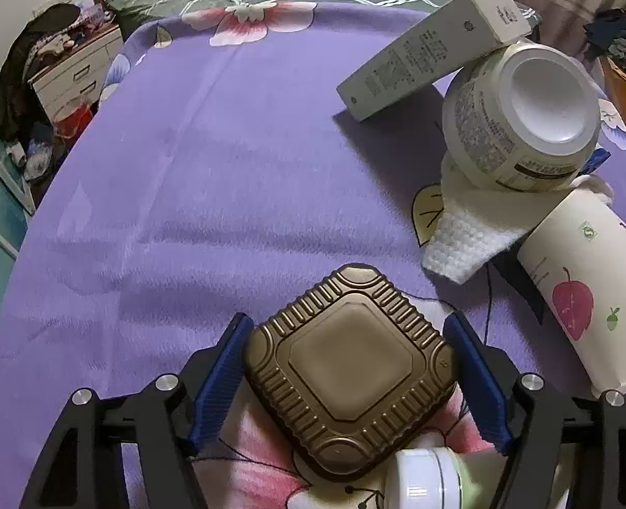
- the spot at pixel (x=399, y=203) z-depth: 165 mm.
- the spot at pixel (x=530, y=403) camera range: 60 mm.
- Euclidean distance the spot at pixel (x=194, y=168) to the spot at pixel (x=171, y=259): 63 mm.
